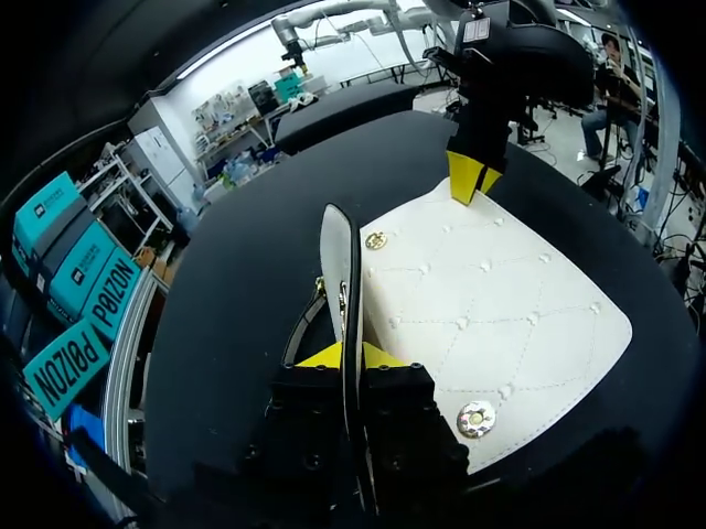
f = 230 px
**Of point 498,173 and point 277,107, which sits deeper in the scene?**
Between point 498,173 and point 277,107, the greater distance from the camera belongs to point 277,107.

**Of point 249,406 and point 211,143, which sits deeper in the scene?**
Between point 249,406 and point 211,143, the greater distance from the camera belongs to point 211,143.

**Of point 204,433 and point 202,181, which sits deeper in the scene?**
Between point 204,433 and point 202,181, the greater distance from the camera belongs to point 202,181.

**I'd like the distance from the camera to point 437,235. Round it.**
Point 437,235 sits 16cm from the camera.

